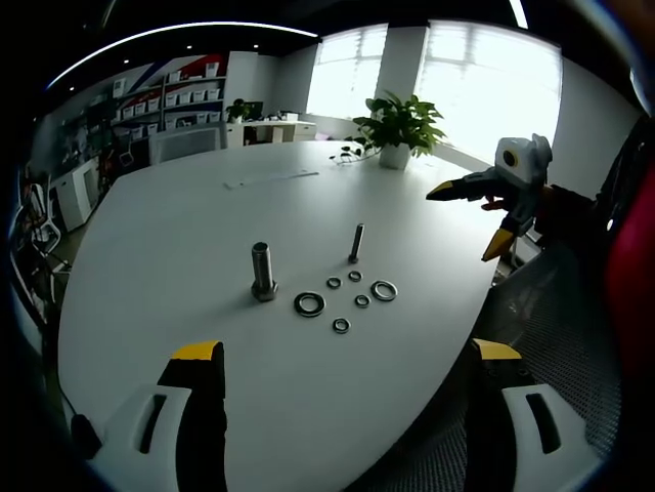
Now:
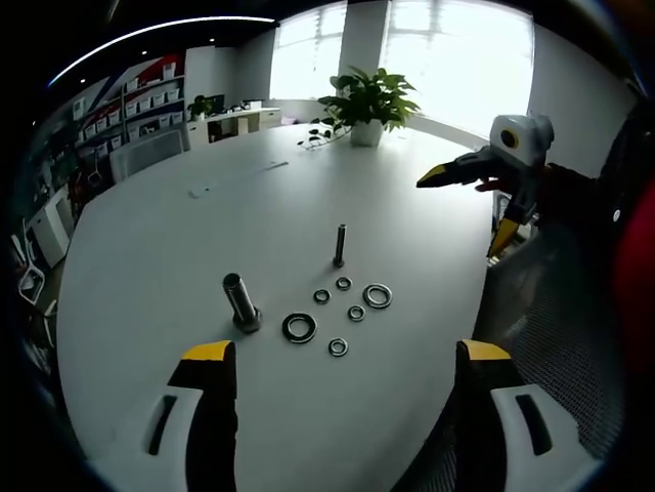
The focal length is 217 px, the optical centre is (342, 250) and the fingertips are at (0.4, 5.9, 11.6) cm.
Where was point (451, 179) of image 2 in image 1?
[458, 195]
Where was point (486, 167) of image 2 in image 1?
[491, 186]
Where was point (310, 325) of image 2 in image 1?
[320, 304]
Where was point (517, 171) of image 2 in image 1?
[518, 190]
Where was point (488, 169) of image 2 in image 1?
[493, 188]
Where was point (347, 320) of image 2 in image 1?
[353, 305]
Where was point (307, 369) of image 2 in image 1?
[311, 341]
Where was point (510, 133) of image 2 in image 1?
[510, 153]
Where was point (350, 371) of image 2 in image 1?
[350, 350]
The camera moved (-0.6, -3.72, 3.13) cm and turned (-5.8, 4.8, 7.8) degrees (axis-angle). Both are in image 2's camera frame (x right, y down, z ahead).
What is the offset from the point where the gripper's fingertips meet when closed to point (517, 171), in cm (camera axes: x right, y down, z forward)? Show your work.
Match in image 1: (518, 190)
Lens distortion: significant, but it mostly cancels in the depth
Corrected for the turn = (518, 190) rotated by (5.8, -4.8, -7.8) degrees = (485, 148)
Shift in x = 485 − 517 = -32 px
Pixels from centre = 485 − 342 = 143 px
Depth = (focal length × move right − pixels from centre × move ahead) / shift = (217 × (-0.6) − 143 × 3.13) / (-32) = (-130.2 − 447.59) / (-32) = -577.79 / (-32) = 18.1 cm
Right of the camera ≈ 20.7 cm
Down from the camera ≈ -9.3 cm
Offset = (right, down, depth) − fingertips = (20.7, -9.3, 18.1) − (0.4, 5.9, 11.6) = (20.3, -15.2, 6.5) cm
Between the fingers? no
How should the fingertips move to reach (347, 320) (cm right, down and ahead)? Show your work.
Match in image 1: (353, 305)
Lens distortion: small
Corrected for the turn = (353, 305) rotated by (5.8, -4.8, -7.8) degrees = (341, 281)
Shift in y = 281 − 320 = -39 px
Pixels from centre = 281 − 250 = 31 px
Depth = (focal length × move down − pixels from centre × move ahead) / shift = (217 × (-3.72) − 31 × 3.13) / (-39) = (-807.24 − 97.03) / (-39) = -904.27 / (-39) = 23.2 cm
Right of the camera ≈ 0.6 cm
Down from the camera ≈ 7.7 cm
Offset = (right, down, depth) − fingertips = (0.6, 7.7, 23.2) − (0.4, 5.9, 11.6) = (0.2, 1.8, 11.6) cm
Between the fingers? no
